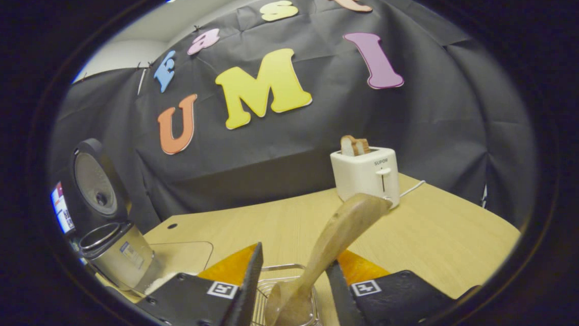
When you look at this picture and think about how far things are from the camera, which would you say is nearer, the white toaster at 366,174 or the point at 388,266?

The point at 388,266

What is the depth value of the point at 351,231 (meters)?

Around 0.096 meters

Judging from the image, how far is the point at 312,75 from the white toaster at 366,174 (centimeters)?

Around 42.2 centimeters

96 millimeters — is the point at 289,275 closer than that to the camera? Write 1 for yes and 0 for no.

0

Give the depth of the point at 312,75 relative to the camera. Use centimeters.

Around 51.7 centimeters

